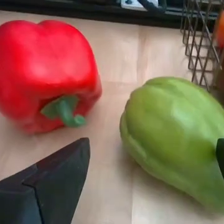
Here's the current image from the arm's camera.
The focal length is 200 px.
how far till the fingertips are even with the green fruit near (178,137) approximately 0.6 cm
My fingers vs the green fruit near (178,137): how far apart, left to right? right by 1.3 cm
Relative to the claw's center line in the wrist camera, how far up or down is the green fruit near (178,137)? up by 0.3 cm
